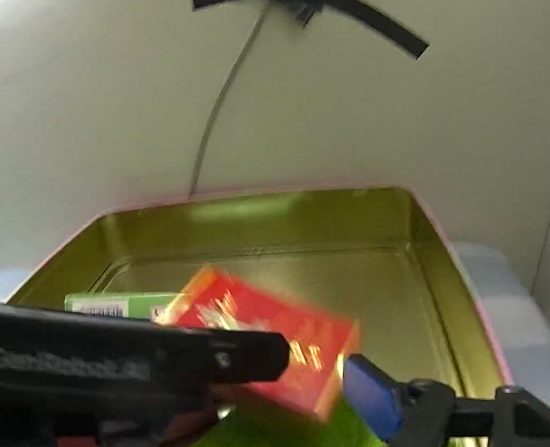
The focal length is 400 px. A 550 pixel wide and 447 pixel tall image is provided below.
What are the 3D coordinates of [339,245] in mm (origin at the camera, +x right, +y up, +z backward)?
(55, -18, -343)

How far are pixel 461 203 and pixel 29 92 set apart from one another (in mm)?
414

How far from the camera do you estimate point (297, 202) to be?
1.118ft

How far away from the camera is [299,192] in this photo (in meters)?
0.341

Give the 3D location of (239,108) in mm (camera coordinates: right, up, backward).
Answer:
(-29, 94, -319)

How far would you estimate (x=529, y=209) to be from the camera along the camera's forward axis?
32.2cm

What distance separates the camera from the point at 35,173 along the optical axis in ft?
1.197

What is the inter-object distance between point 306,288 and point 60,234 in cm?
27.3

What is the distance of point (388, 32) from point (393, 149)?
96mm

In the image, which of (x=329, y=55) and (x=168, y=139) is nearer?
(x=329, y=55)

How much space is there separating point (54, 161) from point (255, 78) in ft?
0.701

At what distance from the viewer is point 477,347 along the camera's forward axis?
0.549 feet

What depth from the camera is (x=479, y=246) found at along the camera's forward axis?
34.6 centimetres

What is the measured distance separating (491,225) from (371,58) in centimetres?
18.4

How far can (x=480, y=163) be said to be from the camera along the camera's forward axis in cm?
31.2

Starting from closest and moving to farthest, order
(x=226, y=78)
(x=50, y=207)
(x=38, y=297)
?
(x=38, y=297) → (x=226, y=78) → (x=50, y=207)

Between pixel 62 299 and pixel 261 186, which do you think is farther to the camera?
pixel 261 186

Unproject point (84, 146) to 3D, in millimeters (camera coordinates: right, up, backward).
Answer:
(-177, 76, -347)

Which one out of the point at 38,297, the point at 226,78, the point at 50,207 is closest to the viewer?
the point at 38,297

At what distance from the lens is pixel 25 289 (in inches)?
9.81

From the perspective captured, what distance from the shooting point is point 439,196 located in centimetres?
33.1

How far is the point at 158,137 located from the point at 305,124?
0.126m

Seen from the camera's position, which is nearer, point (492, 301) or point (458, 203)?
point (492, 301)
